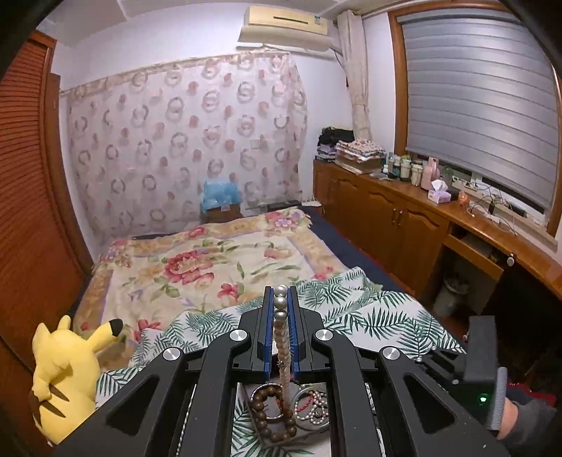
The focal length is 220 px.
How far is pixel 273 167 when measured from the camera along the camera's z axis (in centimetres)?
201.7

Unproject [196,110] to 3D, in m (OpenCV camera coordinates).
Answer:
(-0.728, -1.114, 1.522)

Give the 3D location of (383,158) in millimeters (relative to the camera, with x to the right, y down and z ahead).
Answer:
(872, -693, 1604)

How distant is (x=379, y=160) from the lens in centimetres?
159.7

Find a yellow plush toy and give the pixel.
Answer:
[67, 366]

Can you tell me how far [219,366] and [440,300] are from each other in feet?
5.62

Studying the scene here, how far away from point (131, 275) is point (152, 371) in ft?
3.75

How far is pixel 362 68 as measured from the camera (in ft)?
4.82

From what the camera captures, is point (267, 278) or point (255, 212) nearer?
point (267, 278)

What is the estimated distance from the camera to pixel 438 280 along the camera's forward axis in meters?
1.22

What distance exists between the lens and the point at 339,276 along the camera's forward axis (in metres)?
0.89

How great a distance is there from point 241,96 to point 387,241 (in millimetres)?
1732

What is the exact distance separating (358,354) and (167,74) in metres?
2.11

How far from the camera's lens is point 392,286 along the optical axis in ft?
2.84

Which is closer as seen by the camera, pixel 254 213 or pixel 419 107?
pixel 419 107

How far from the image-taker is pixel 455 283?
46.08 inches

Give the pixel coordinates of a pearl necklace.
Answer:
(280, 309)

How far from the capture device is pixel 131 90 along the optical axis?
117.0 cm

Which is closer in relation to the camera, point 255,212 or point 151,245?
point 151,245
